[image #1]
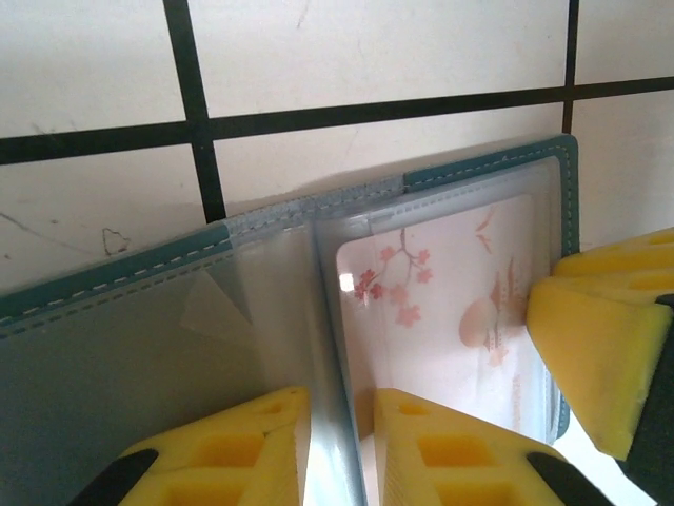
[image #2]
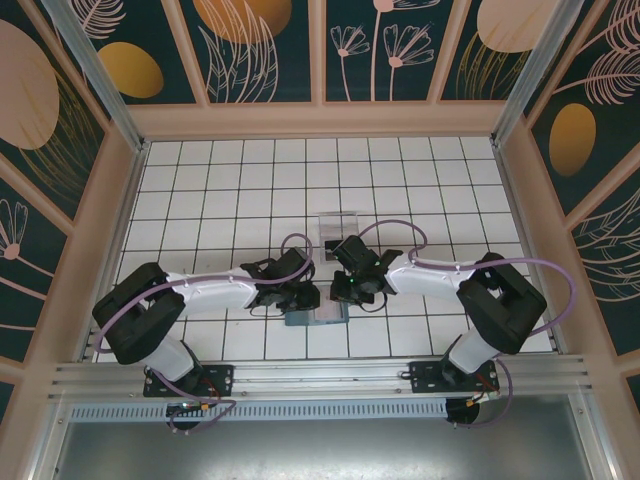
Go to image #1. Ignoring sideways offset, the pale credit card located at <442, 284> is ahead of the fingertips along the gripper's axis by 0.019m.
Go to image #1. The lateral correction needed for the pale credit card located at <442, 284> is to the right.
